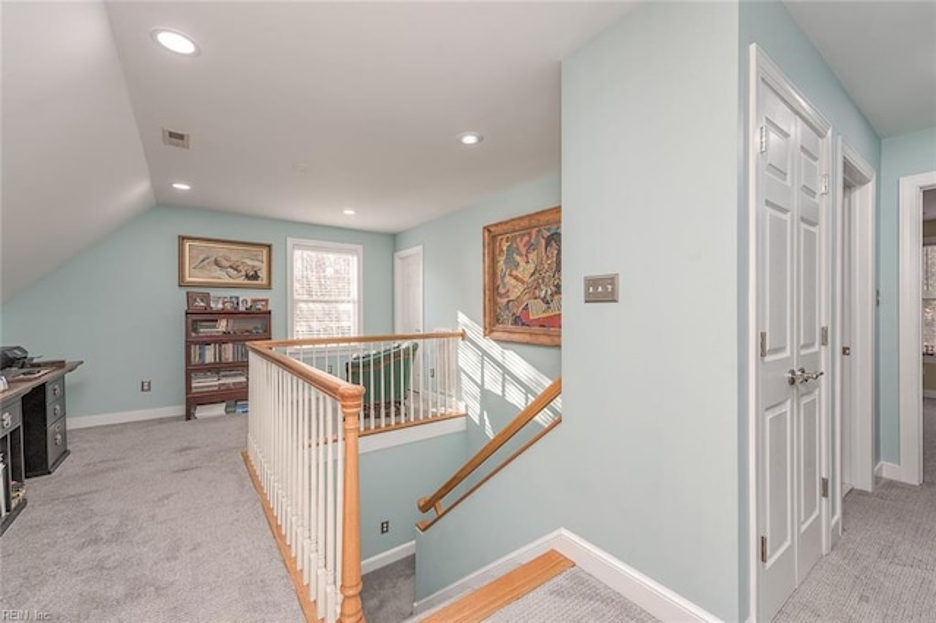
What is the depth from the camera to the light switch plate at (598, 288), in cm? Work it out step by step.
Edge pixels: (583, 288), (618, 288)
True size across the view ≈ 15.1 cm
Apparent size = 618 − 583 = 35 px
Focal length ≈ 420 px
Depth = focal length × true size ÷ apparent size = 420 × 15.1 ÷ 35 = 181.2 cm
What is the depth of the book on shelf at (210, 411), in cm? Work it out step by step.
Edge pixels: (194, 413), (225, 408)
True size across the view ≈ 35.0 cm
Apparent size = √((225 − 194)² + (413 − 408)²) = 31 px
Depth = focal length × true size ÷ apparent size = 420 × 35.0 ÷ 31 = 474.2 cm
